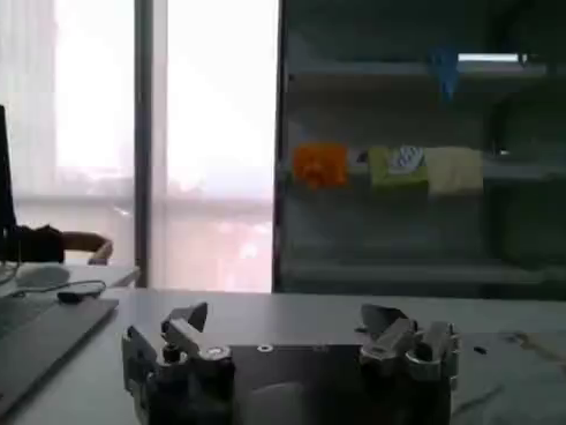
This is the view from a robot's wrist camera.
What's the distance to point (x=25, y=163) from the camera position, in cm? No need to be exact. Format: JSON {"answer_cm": 189}
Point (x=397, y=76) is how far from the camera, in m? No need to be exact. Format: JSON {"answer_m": 1.34}
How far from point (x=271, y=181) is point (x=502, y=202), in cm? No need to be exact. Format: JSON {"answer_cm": 98}
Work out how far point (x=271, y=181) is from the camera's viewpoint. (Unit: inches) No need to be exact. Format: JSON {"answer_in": 72}
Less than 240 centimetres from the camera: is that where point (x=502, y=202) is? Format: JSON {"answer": true}
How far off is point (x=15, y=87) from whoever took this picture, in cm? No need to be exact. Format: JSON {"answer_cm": 186}
